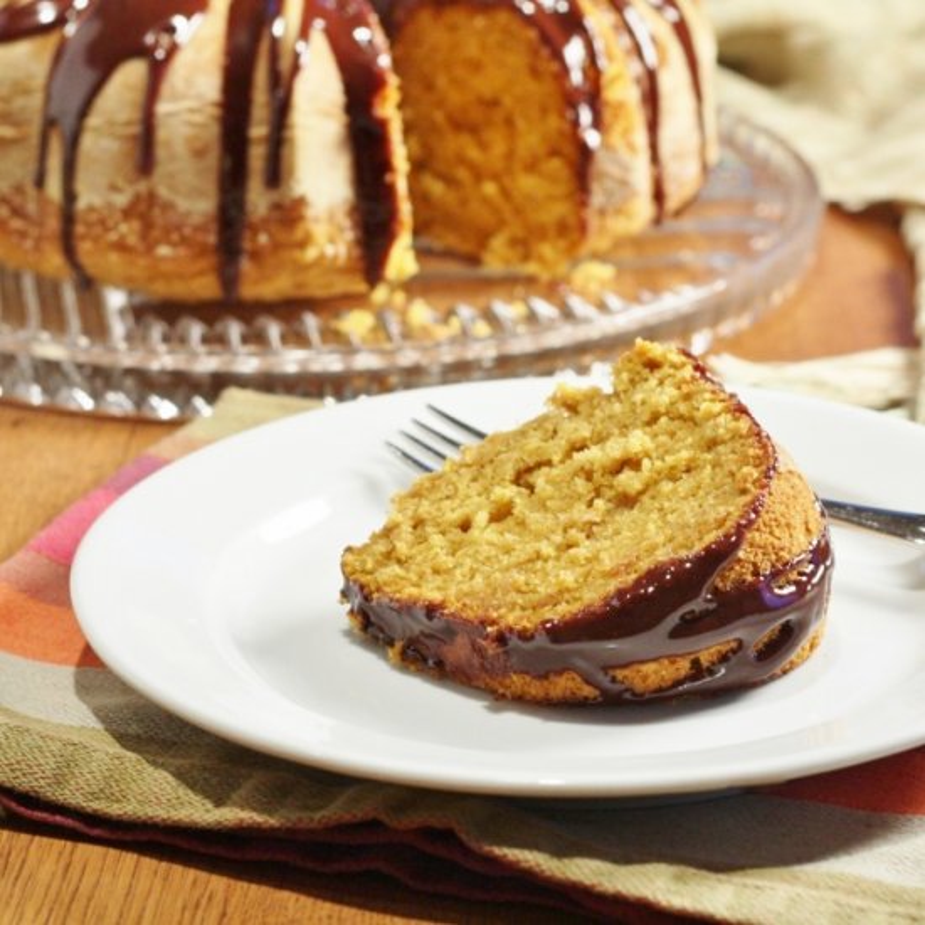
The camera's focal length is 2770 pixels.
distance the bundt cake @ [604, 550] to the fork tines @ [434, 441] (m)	0.122
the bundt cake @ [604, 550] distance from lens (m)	0.608
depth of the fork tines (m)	0.721
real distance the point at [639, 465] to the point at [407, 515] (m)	0.058
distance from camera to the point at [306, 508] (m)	0.692
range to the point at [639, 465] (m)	0.633
